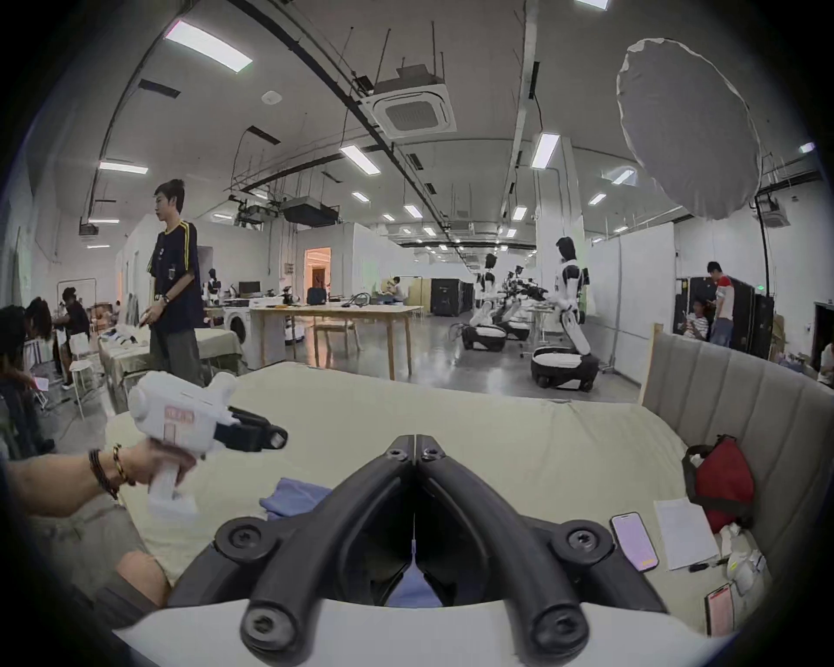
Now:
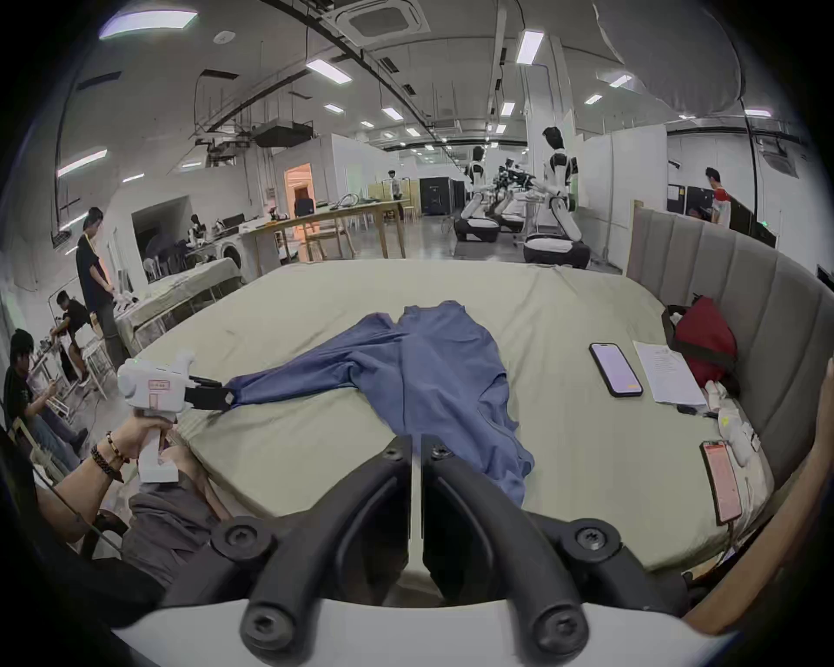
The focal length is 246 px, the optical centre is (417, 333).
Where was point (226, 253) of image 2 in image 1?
[232, 323]
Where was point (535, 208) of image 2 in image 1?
[542, 316]
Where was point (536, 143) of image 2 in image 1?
[545, 248]
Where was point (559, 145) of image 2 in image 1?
[572, 256]
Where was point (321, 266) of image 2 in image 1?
[325, 375]
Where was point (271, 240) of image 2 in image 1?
[279, 321]
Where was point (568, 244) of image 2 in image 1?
[577, 358]
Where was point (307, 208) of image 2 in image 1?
[319, 298]
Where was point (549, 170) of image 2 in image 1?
[561, 282]
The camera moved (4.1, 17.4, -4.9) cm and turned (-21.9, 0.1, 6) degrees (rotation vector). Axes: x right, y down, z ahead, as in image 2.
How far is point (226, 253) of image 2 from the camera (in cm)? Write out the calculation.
In image 1: (232, 323)
Lens distortion: too large to triangulate
Depth ~ 230.4 cm
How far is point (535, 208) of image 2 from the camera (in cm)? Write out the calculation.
In image 1: (542, 316)
Lens distortion: too large to triangulate
Depth ~ 344.5 cm
